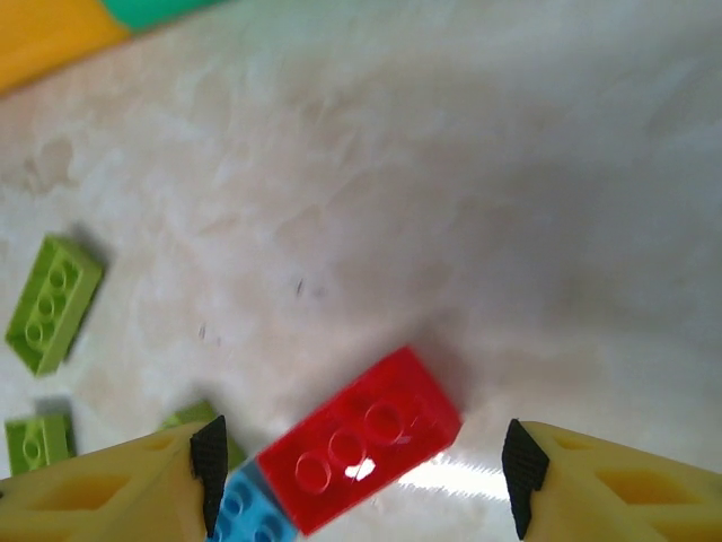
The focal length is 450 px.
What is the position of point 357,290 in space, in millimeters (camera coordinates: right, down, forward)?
(-2, 5, 162)

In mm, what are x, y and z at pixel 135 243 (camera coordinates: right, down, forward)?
(-104, -15, 204)

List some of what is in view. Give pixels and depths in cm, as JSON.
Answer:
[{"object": "loose blue brick", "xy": [251, 510], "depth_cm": 15.9}, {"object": "red brick", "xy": [361, 435], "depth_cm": 14.0}]

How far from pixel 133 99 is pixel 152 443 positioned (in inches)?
7.03

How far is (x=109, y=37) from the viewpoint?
169mm

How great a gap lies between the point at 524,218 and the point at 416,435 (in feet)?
0.244

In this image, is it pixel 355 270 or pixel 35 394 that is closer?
pixel 355 270

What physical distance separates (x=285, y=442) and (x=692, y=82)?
0.535ft

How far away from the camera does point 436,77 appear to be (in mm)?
149

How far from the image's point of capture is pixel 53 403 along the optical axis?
23.0cm

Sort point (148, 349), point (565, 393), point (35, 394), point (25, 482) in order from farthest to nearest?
point (35, 394), point (148, 349), point (565, 393), point (25, 482)

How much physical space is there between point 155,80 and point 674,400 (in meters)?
0.230

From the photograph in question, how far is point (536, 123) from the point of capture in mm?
137

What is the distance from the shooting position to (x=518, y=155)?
0.139 m

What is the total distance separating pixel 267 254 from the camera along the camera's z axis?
0.579ft

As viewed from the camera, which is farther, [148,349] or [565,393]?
[148,349]

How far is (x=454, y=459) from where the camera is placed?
0.150 metres

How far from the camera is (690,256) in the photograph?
123 mm
